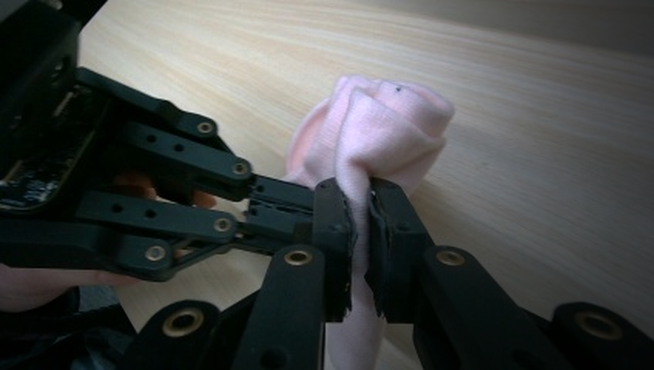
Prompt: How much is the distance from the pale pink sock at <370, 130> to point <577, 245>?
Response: roughly 0.089m

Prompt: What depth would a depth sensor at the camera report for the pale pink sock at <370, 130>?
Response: roughly 0.088m

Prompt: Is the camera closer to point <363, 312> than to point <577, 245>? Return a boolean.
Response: true

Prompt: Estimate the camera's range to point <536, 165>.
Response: roughly 0.132m

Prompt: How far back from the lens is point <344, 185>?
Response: roughly 0.091m

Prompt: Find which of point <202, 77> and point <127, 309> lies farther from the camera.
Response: point <202, 77>

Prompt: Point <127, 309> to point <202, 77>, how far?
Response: roughly 0.162m

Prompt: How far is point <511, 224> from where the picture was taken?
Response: roughly 0.127m

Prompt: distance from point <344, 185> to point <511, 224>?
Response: roughly 0.076m

